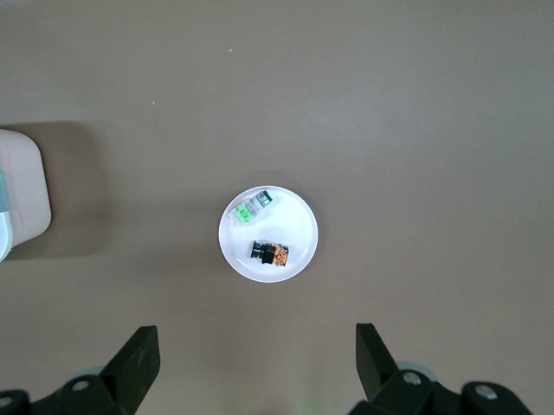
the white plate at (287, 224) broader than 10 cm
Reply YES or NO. YES
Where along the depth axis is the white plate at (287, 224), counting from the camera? Looks like 63.6 cm.
